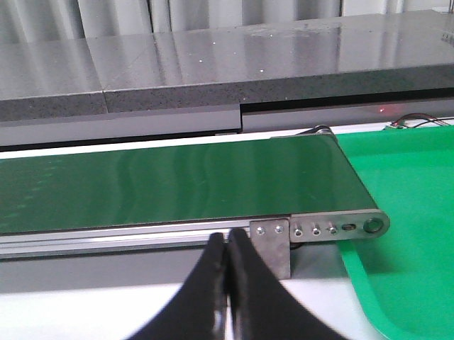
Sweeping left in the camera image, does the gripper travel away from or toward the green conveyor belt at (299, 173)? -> away from
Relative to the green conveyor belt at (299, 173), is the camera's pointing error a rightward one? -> no
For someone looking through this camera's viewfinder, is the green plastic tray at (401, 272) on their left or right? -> right
